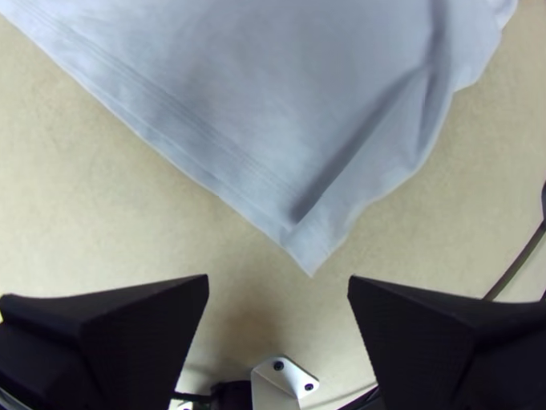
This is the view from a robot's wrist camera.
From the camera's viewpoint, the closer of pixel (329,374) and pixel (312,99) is pixel (312,99).
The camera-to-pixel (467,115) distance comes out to 14 cm.
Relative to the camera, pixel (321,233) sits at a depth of 15 cm.
